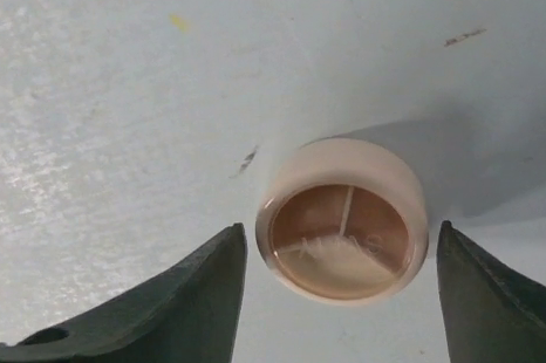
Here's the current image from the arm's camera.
Lining my fingers up with the round compact takes a sideways move of 0.1 cm right.
